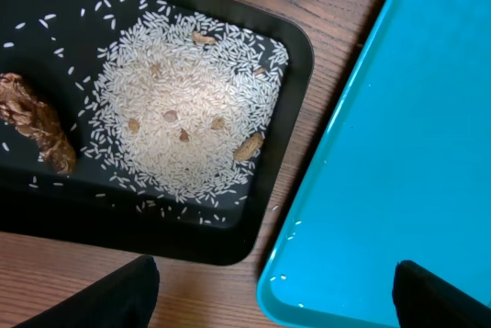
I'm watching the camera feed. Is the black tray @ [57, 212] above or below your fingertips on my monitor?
The black tray @ [57, 212] appears above the fingertips in the image.
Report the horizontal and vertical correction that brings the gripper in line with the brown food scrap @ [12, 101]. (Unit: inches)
7 in to the left and 1 in up in the gripper's own frame.
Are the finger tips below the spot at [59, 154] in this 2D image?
Yep.
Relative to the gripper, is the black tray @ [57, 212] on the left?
yep
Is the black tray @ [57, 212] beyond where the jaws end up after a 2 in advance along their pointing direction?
yep
